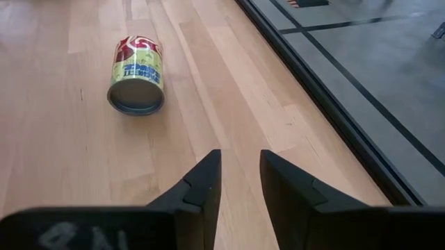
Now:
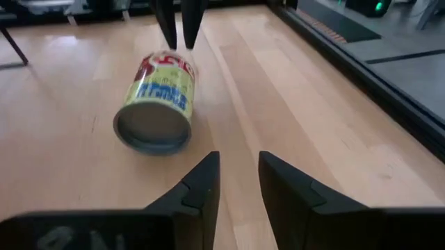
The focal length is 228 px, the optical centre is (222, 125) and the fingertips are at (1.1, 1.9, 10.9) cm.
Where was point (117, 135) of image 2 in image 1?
[110, 103]
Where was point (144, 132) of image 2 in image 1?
[129, 100]
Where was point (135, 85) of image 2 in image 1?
[119, 65]
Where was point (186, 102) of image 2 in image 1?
[159, 77]
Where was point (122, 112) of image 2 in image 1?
[114, 86]
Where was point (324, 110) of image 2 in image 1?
[258, 80]
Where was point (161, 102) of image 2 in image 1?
[143, 78]
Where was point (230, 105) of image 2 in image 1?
[189, 75]
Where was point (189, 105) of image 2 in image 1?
[161, 79]
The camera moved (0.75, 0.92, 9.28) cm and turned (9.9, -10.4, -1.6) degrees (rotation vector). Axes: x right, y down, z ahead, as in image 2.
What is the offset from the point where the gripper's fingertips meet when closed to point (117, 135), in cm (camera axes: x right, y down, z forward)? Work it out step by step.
In image 1: (110, 103)
Lens distortion: small
With the camera's turn undone = (110, 103) rotated by (-9.9, 10.4, 1.6) degrees = (158, 140)
Shift in x = 158 - 117 = 41 px
Pixels from centre = 158 - 222 = -64 px
Depth = (focal length * move right - pixels from centre * move ahead) / shift = (228 * 0.75 - (-64) * 9.28) / 41 = (171 - (-593.92)) / 41 = 764.92 / 41 = 18.7 cm
Right of the camera = (x - centre x) * depth / focal length = (117 - 222) * 18.7 / 228 = -8.6 cm
Down from the camera = (y - centre y) * depth / focal length = (135 - 125) * 18.7 / 228 = 0.8 cm
From the fingertips = (right, down, depth) - fingertips = (-8.6, 0.8, 18.7) - (1.1, 1.9, 10.9) = (-9.7, -1.1, 7.8) cm
Would the fingertips close on that exact spot? no
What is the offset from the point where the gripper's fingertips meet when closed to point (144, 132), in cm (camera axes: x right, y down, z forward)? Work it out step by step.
In image 1: (129, 100)
Lens distortion: small
With the camera's turn undone = (129, 100) rotated by (-9.9, 10.4, 1.6) degrees = (175, 138)
Shift in x = 175 - 144 = 31 px
Pixels from centre = 175 - 222 = -47 px
Depth = (focal length * move right - pixels from centre * move ahead) / shift = (228 * 0.75 - (-47) * 9.28) / 31 = (171 - (-436.16)) / 31 = 607.16 / 31 = 19.6 cm
Right of the camera = (x - centre x) * depth / focal length = (144 - 222) * 19.6 / 228 = -6.7 cm
Down from the camera = (y - centre y) * depth / focal length = (132 - 125) * 19.6 / 228 = 0.6 cm
From the fingertips = (right, down, depth) - fingertips = (-6.7, 0.6, 19.6) - (1.1, 1.9, 10.9) = (-7.8, -1.3, 8.7) cm
Would the fingertips close on that exact spot? no
